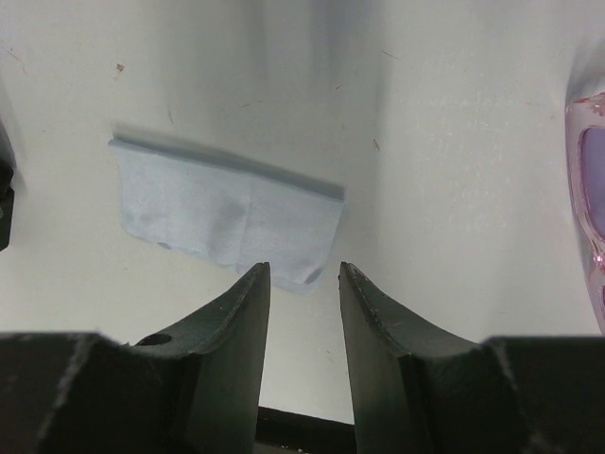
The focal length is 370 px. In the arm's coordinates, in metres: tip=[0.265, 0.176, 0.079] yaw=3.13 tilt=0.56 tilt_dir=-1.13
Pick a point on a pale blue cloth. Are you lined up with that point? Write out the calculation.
Pale blue cloth: at (236, 213)
Going straight down, the gripper lands at: (334, 218)
Gap right in the picture ≈ -0.058 m
Gap up in the picture ≈ -0.002 m
Picture right, in the arm's axes = (cos(yaw), sin(yaw)) = (cos(3.13), sin(3.13)) = (-1.000, 0.012)
Picture up, in the arm's axes = (-sin(yaw), cos(yaw)) = (-0.012, -1.000)
Move = gap right × picture right + gap up × picture up = -0.058 × (-1.000, 0.012) + (-0.002) × (-0.012, -1.000) = (0.058, 0.001) m
Target = tip + move = (0.265, 0.176) + (0.058, 0.001) = (0.323, 0.177) m
Length of the move = √(0.058² + 0.001²) = 0.058 m
Lined up (within 0.02 m)? 0.058 ≥ 0.02, so no
